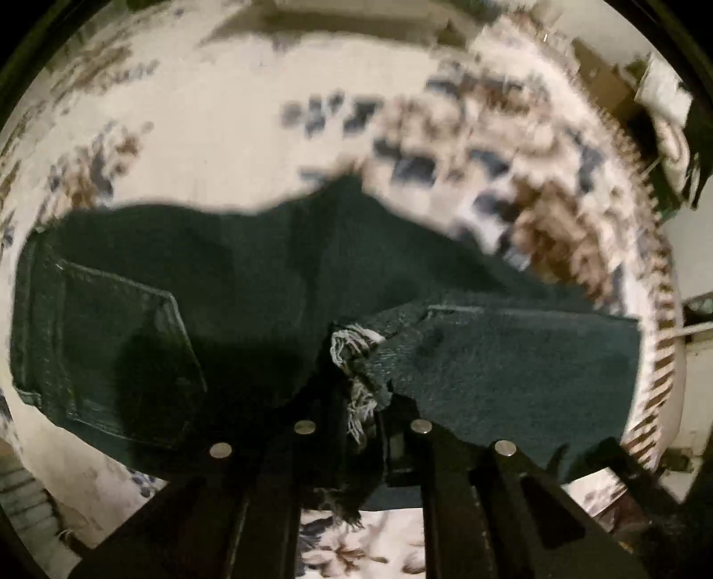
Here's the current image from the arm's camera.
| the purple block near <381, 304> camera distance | no purple block visible |
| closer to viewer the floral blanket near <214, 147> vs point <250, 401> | point <250, 401> |
